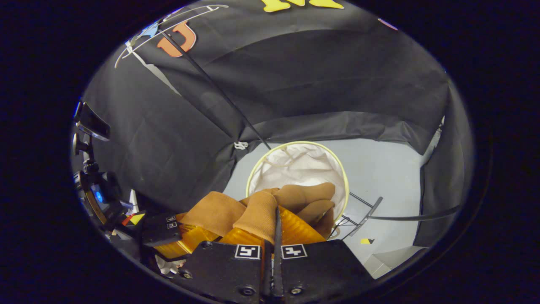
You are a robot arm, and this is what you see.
[request] Can you tell if the garment near x=261, y=207 is more than 20 cm away from the camera?
[A] Yes
[B] No
[reply] [B] No
[request] distance camera the surface at x=359, y=93
[A] 287 cm
[B] 93 cm
[C] 53 cm
[D] 163 cm
[reply] [C] 53 cm
[request] For this image, is the surface at x=326, y=250 less than 4 cm away from the camera?
[A] No
[B] Yes
[reply] [A] No
[request] What depth would a depth sensor at the camera report for the surface at x=216, y=168?
[A] 26 cm
[B] 244 cm
[C] 116 cm
[D] 55 cm
[reply] [C] 116 cm
[request] What's the distance to the surface at x=239, y=82 from the camera position?
[A] 107 cm
[B] 314 cm
[C] 184 cm
[D] 63 cm
[reply] [D] 63 cm
